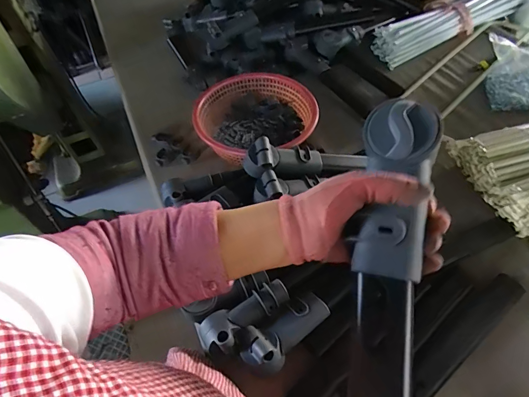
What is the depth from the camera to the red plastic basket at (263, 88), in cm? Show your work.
Edge pixels: (192, 118), (319, 118)
Physical size across the line of sight ~ 33.1 cm
Size in the image = 319 - 192 = 127 px
Focal length ~ 340 px
Depth = focal length * physical size / size in the image = 340 * 33.1 / 127 = 88.6 cm
